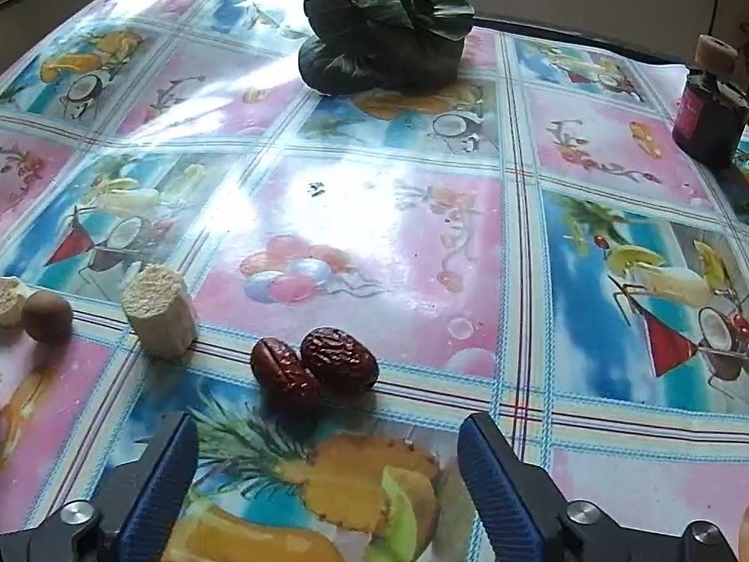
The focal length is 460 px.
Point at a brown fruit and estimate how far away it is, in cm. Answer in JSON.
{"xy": [338, 360], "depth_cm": 15.1}
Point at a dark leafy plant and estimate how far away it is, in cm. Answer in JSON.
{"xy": [392, 24], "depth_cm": 28.7}
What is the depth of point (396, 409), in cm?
15.4
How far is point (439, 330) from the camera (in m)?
0.17
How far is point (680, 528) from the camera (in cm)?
10.7
